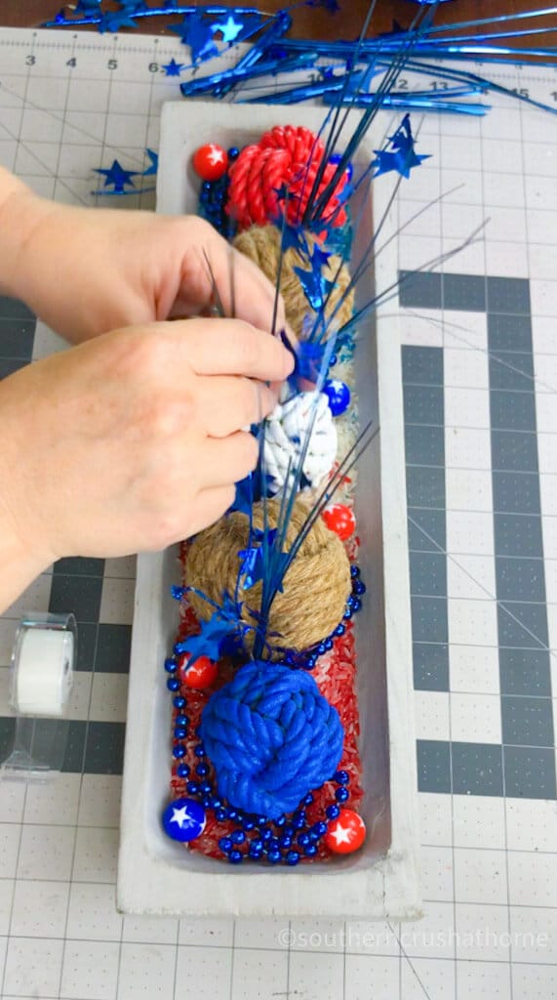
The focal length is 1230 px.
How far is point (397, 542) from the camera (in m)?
0.622
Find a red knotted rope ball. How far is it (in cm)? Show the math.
Position in the image: (282, 172)
Endpoints: (228, 187), (344, 174)
Size in the image = √((344 − 228)² + (187 − 174)²) = 117 px
Physical size ≈ 6.3 cm
Depth = focal length × physical size / size in the image = 1230 × 6.3 / 117 = 66.2 cm
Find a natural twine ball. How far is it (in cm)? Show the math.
Position in the image: (299, 583)
Endpoints: (189, 549), (345, 599)
Size in the image = √((345 − 189)² + (599 − 549)²) = 164 px
Physical size ≈ 7.9 cm
Depth = focal length × physical size / size in the image = 1230 × 7.9 / 164 = 59.2 cm
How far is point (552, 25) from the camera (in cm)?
78.5
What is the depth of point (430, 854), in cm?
67.0
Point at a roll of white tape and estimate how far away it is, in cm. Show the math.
Position in the image: (43, 672)
Endpoints: (36, 714), (51, 629)
Size in the image = √((51 − 36)² + (714 − 629)²) = 86 px
Physical size ≈ 4.6 cm
Depth = focal length × physical size / size in the image = 1230 × 4.6 / 86 = 65.8 cm
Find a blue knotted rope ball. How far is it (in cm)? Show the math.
Position in the image: (270, 737)
Endpoints: (270, 663), (270, 817)
Size in the image = 817 − 663 = 154 px
Physical size ≈ 7.2 cm
Depth = focal length × physical size / size in the image = 1230 × 7.2 / 154 = 57.5 cm
